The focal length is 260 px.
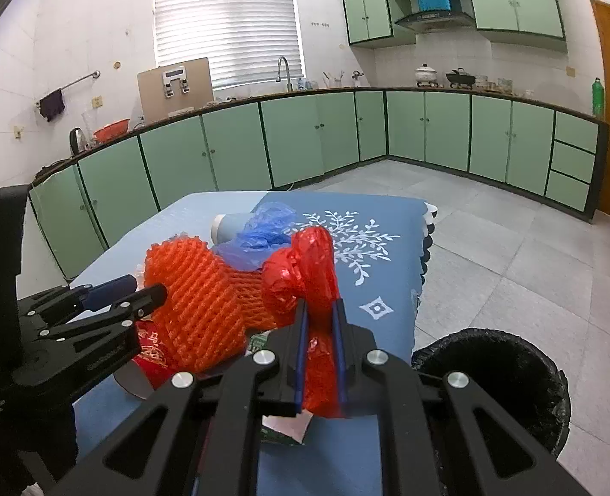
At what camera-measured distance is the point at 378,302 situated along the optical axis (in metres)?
0.261

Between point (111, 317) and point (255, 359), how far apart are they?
11.2 centimetres

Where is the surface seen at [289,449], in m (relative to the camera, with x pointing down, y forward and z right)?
(0.146, 0.149, -0.014)

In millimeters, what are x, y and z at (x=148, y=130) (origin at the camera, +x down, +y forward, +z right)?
(-724, 1320, -998)

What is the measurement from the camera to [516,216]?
127.4 centimetres

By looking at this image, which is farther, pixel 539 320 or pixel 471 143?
pixel 471 143

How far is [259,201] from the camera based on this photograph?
54.5cm

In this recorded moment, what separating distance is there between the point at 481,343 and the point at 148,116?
2100 mm

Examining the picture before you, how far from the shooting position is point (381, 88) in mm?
2182

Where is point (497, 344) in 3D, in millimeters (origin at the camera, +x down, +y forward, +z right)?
(190, 380, 368)

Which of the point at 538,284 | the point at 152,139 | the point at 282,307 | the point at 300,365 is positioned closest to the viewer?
the point at 300,365

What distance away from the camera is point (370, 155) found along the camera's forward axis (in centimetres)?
243.2

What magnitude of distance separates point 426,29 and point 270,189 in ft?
7.724

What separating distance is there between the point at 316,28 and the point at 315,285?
9.911ft

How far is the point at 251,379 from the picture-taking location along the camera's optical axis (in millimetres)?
67

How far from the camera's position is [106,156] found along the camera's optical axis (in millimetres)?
1173

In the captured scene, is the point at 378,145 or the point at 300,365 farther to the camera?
the point at 378,145

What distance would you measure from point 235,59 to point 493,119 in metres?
2.219

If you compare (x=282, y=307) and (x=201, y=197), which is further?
(x=201, y=197)

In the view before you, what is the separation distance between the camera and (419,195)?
170.9 centimetres

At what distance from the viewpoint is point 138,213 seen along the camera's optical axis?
1.455 m

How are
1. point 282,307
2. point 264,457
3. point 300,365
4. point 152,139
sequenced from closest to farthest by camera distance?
point 300,365, point 282,307, point 264,457, point 152,139

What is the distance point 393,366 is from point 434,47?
121.98 inches
